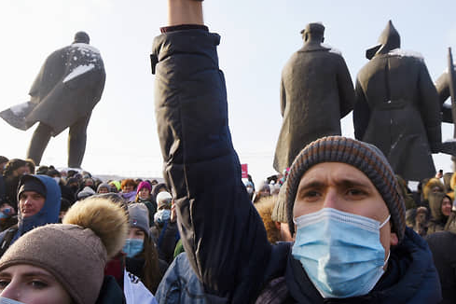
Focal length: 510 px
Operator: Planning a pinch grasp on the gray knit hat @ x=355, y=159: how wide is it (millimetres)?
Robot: 196
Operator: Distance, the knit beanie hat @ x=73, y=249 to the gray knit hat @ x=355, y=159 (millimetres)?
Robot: 562
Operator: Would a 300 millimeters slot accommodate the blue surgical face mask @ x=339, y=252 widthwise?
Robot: yes
